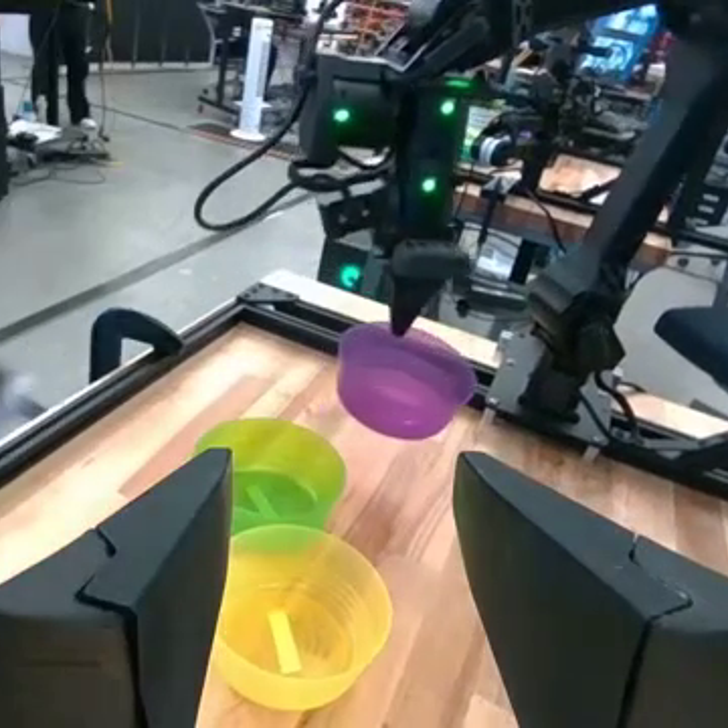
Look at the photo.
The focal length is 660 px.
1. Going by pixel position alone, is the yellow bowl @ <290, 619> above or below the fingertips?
The yellow bowl @ <290, 619> appears below the fingertips in the photo.
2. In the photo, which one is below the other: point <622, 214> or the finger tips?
The finger tips appear below point <622, 214> in the photo.
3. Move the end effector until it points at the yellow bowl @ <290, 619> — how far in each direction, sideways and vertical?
Correction is 0.015 meters left and 0.248 meters down.
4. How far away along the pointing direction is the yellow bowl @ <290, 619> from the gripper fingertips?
The yellow bowl @ <290, 619>: 0.254 meters.
